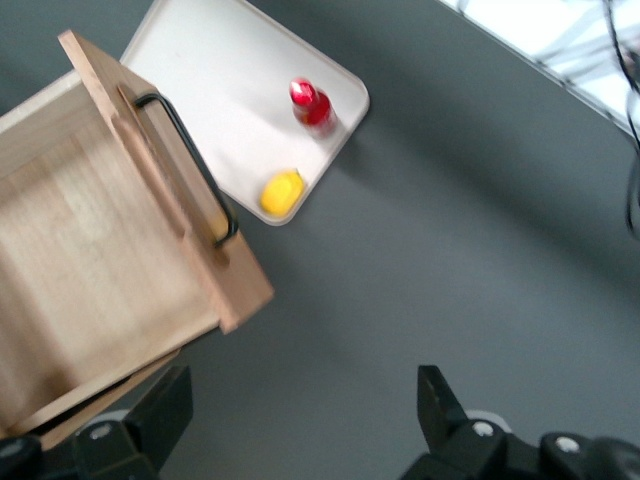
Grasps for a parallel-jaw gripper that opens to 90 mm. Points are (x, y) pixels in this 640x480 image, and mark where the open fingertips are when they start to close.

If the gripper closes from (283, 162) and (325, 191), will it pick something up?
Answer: No

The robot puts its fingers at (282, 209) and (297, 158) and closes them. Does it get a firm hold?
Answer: No

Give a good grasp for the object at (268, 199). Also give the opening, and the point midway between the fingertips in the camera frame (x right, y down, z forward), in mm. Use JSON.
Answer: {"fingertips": [[267, 179], [301, 207]], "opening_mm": 73, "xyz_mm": [-65, -77, 634]}

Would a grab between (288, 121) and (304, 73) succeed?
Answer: Yes

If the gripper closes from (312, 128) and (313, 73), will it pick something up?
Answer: Yes

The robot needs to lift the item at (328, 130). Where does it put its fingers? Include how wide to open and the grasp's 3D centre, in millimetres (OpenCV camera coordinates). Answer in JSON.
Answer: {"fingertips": [[303, 131], [316, 71]], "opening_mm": 79, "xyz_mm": [-20, -184, 508]}

